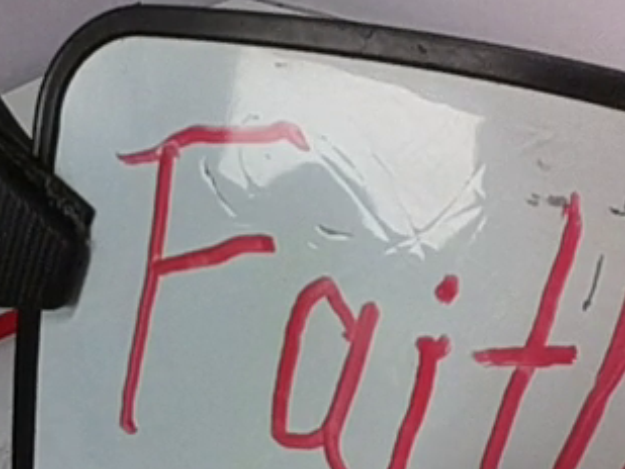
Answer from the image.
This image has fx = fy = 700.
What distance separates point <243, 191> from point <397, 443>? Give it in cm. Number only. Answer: 4.7
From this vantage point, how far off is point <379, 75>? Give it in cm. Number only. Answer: 10.3
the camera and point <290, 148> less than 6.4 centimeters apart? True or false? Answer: False
